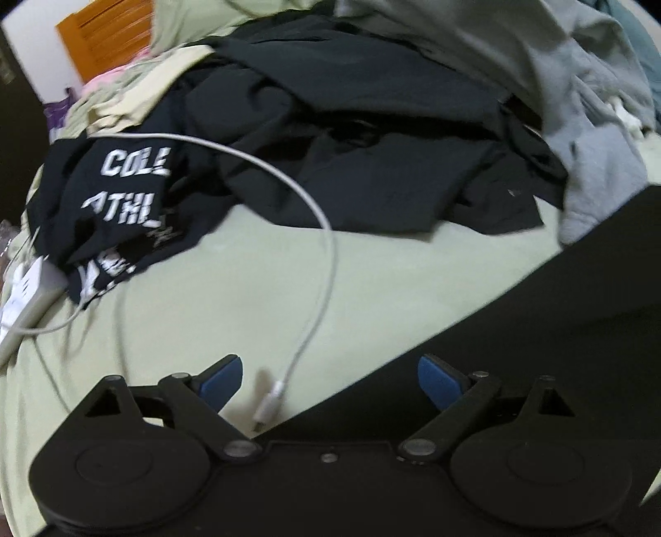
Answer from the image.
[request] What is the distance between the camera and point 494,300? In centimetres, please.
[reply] 17 cm
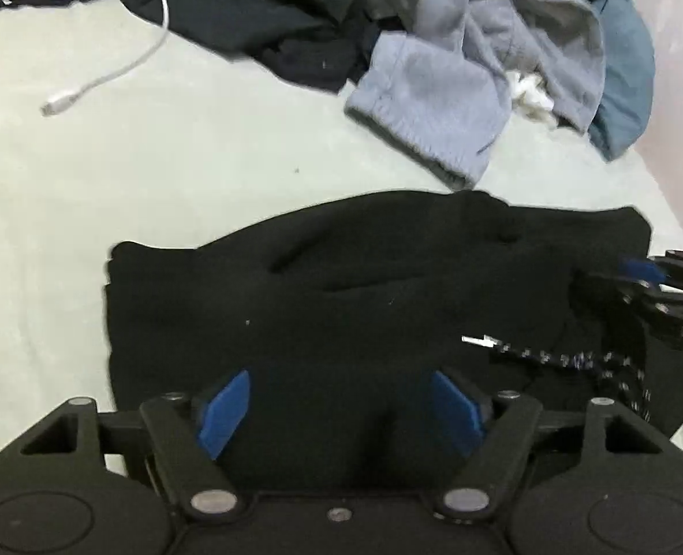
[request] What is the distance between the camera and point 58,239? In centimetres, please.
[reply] 21 cm
